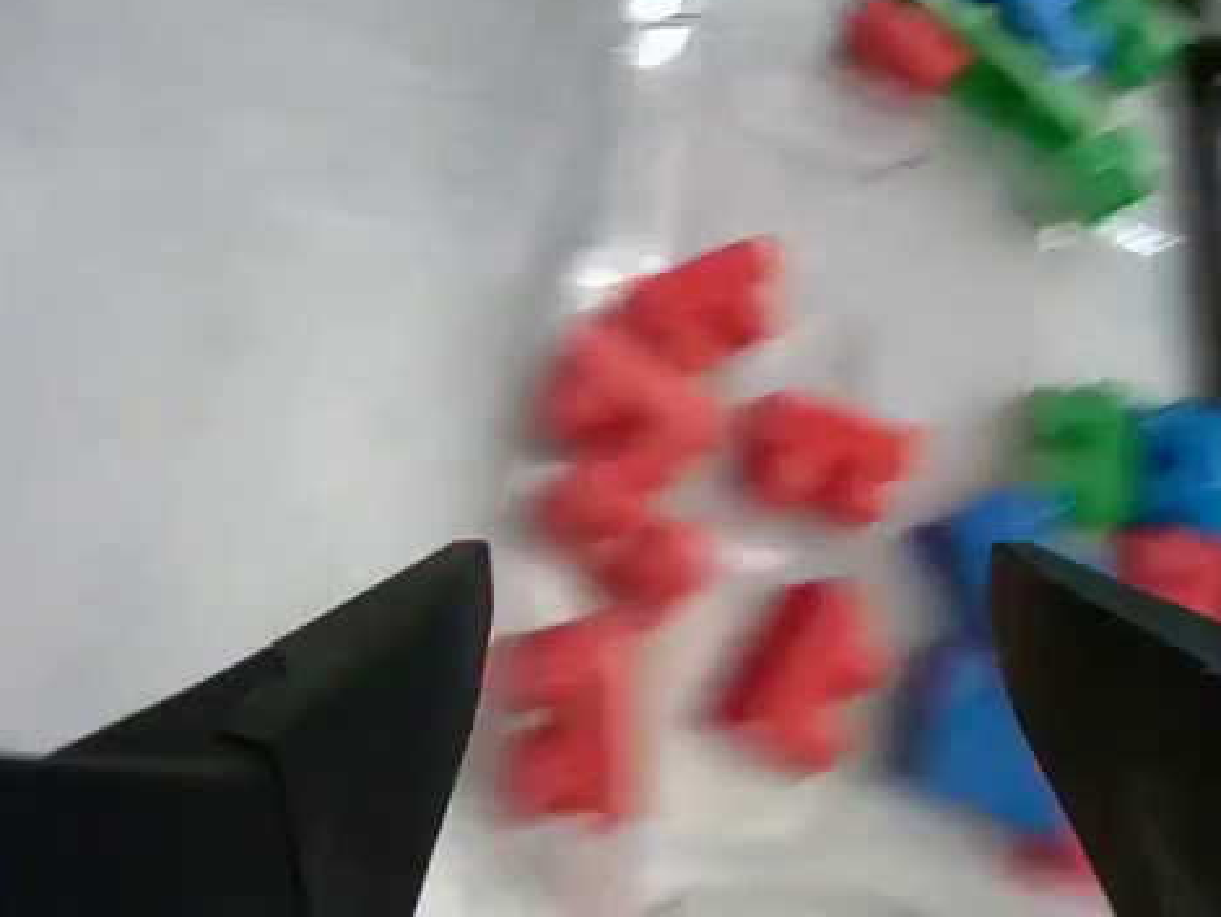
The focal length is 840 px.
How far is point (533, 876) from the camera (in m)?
0.276
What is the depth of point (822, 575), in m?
0.343
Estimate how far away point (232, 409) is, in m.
0.288
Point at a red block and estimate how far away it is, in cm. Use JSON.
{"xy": [811, 661], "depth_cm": 29.7}
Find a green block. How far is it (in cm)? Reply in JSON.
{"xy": [1084, 427], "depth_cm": 38.1}
